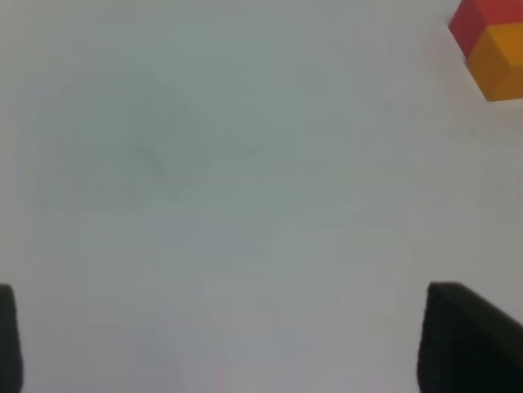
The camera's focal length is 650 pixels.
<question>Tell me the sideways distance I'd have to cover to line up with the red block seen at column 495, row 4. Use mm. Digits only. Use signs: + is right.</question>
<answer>211</answer>
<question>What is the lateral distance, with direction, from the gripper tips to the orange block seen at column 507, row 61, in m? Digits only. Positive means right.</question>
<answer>0.204</answer>
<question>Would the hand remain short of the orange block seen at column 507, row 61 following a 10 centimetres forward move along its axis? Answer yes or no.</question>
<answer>Yes.</answer>
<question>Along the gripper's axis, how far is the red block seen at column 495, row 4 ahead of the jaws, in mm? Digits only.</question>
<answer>384</answer>
